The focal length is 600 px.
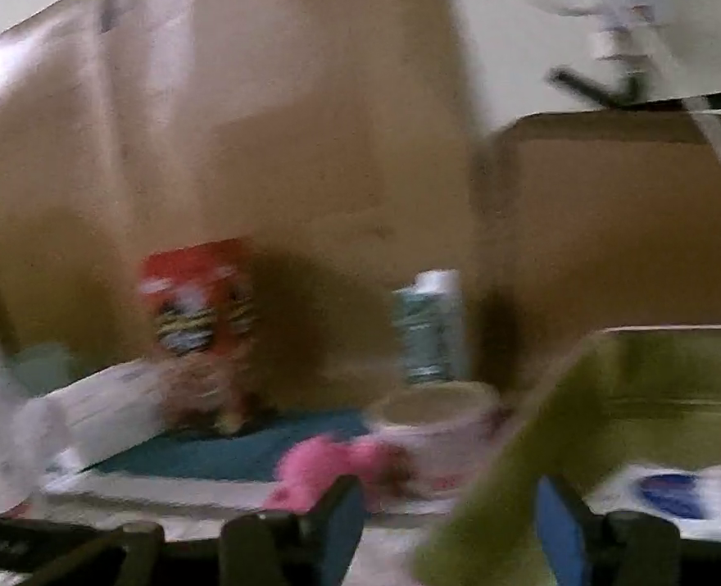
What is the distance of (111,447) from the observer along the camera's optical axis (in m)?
0.545

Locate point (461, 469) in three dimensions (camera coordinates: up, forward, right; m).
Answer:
(-0.111, 0.370, 0.063)

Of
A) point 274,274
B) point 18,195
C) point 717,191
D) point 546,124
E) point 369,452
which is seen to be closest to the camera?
point 369,452

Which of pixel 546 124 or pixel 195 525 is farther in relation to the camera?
pixel 546 124

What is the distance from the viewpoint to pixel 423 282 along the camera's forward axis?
54.8cm

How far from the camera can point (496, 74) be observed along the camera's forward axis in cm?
54.6

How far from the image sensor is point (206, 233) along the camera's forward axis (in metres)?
0.661

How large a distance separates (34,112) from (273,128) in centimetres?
36.7

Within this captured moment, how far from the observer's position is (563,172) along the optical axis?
0.522m

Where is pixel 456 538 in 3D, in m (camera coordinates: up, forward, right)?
(-0.100, 0.232, 0.038)

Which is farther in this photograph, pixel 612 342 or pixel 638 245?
pixel 638 245

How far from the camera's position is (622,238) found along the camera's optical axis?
50.6 centimetres

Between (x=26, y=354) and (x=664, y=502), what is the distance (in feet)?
2.449

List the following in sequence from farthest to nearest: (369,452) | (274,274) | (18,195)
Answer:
1. (18,195)
2. (274,274)
3. (369,452)

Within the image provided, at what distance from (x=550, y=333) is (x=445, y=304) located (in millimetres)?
106

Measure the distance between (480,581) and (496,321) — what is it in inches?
13.90

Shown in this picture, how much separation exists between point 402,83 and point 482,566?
45.5 centimetres

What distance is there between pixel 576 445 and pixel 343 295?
1.049ft

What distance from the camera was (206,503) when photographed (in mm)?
420

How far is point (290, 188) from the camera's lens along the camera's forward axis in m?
0.621

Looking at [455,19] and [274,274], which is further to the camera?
[274,274]

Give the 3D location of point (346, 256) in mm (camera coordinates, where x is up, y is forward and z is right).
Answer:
(38, 618, -14)

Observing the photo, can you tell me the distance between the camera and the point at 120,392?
577 mm
